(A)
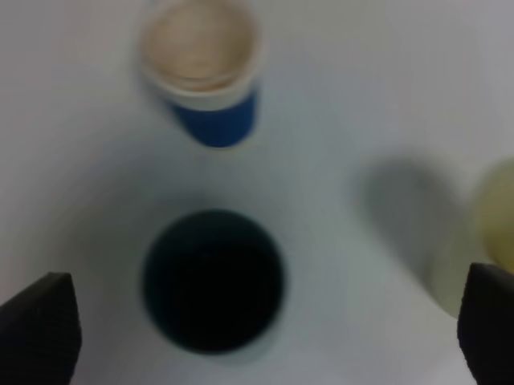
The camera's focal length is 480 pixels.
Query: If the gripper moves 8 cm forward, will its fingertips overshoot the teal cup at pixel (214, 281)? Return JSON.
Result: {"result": false}
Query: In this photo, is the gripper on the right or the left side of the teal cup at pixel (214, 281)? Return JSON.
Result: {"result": "right"}
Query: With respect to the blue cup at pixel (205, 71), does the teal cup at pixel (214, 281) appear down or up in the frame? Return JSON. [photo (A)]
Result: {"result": "down"}
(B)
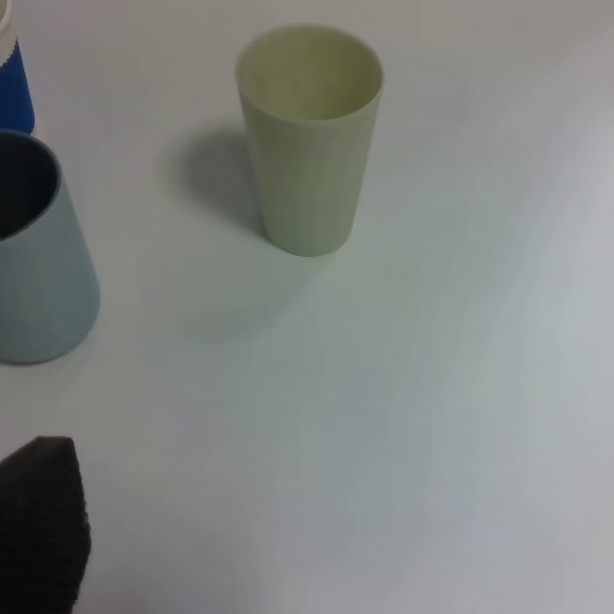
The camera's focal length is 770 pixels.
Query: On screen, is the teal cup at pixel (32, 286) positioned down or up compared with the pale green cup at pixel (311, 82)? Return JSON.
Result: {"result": "down"}
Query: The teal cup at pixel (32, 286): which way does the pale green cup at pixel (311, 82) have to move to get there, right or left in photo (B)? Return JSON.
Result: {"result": "left"}
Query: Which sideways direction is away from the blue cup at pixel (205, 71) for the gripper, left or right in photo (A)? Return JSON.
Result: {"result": "right"}
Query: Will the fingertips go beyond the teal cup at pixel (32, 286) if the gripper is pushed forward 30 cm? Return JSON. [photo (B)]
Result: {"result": true}
